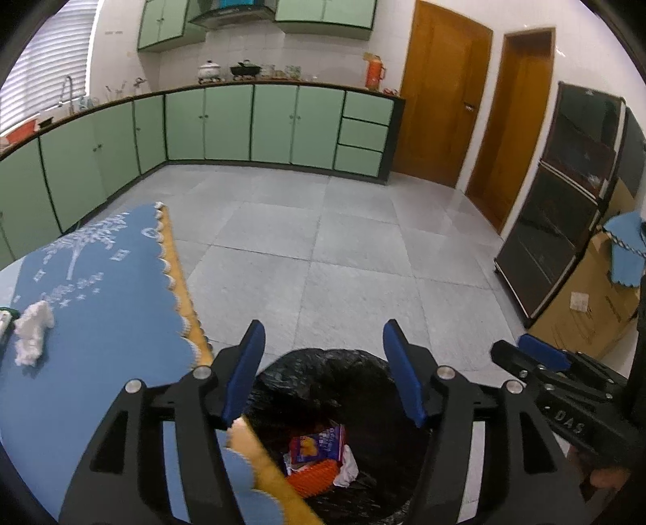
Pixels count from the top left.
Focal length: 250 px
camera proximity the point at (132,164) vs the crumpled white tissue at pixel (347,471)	The crumpled white tissue at pixel (347,471)
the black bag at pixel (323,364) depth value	407 mm
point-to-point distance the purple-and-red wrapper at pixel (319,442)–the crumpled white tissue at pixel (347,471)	94 mm
